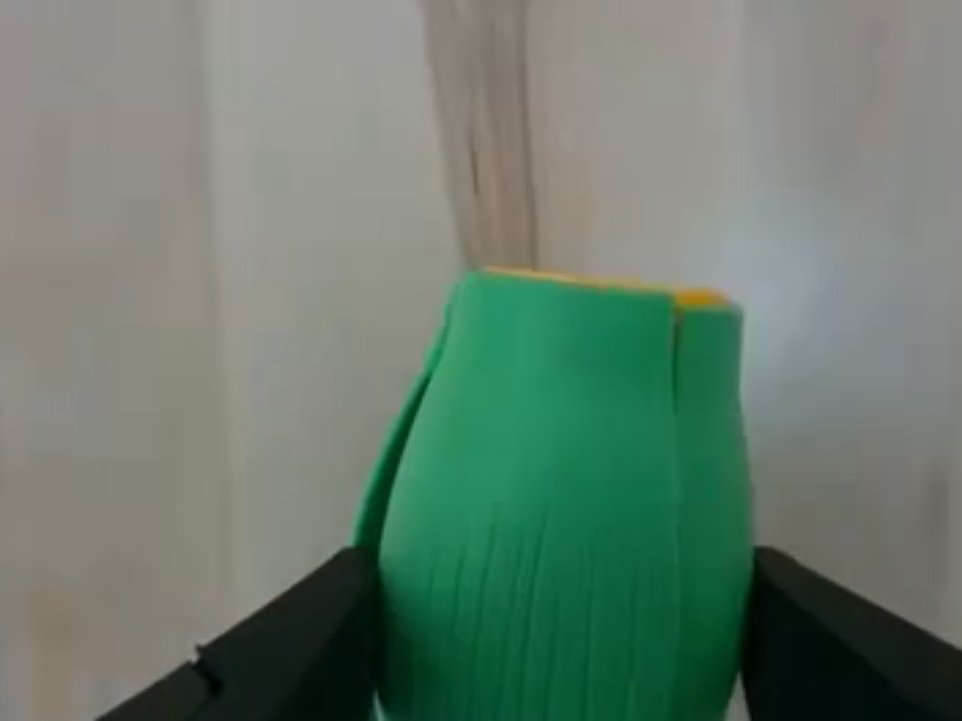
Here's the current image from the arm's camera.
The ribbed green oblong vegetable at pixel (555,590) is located 1.5 cm from the end effector's fingertips.
